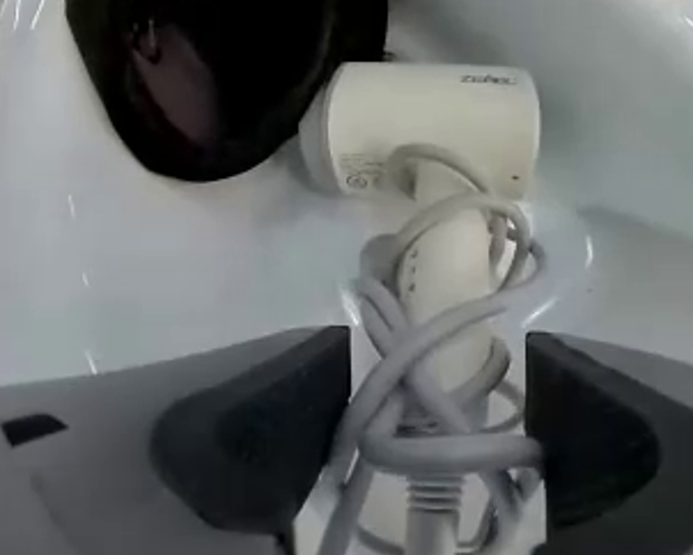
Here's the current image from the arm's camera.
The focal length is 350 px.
**Question:** Which is nearer to the camera, would you say: the point at (526, 113) or the point at (561, 143)?
**Answer:** the point at (526, 113)

**Question:** How far does the camera sit from the point at (551, 28) (inches)?
**Answer:** 4.8 inches

**Question:** Roughly how far is the point at (680, 287) from the point at (526, 113) in the actual scene (inches)?
**Answer:** 4.5 inches

**Question:** am i right that the point at (680, 287) is further from camera than the point at (632, 63)
**Answer:** yes

